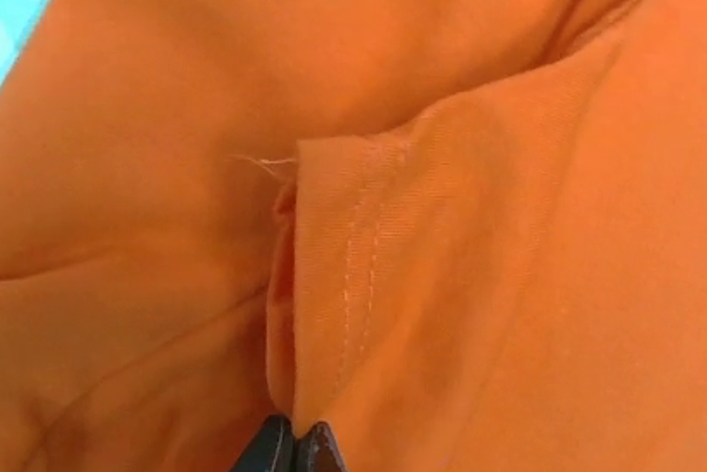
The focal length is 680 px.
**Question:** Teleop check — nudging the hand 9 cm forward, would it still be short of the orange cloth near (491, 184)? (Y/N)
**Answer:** N

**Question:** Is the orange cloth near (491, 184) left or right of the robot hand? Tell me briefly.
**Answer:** right

